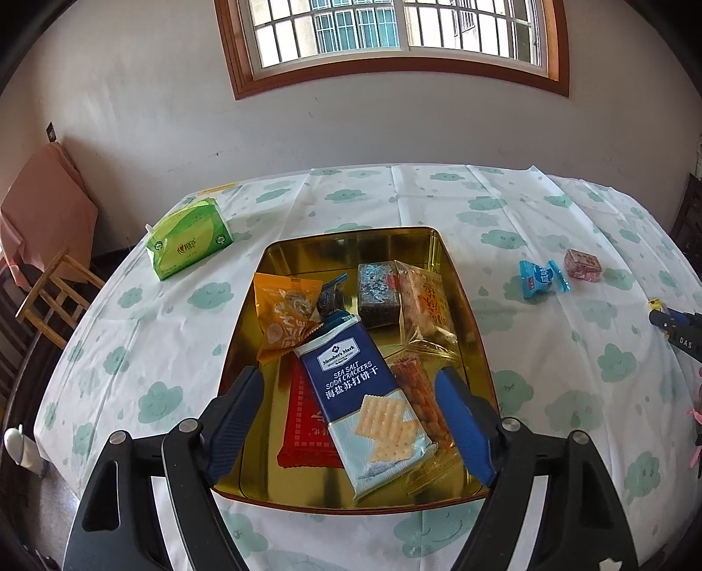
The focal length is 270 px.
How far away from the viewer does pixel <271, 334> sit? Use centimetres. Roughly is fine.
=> 21 centimetres
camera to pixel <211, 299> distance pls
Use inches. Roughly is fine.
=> 12 inches
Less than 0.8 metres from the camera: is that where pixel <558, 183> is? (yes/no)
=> yes
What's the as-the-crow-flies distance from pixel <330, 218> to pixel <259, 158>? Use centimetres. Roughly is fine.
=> 101 centimetres
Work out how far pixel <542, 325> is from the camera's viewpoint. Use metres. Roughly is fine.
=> 0.22 metres
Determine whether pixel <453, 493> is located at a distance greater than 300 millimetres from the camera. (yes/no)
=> no
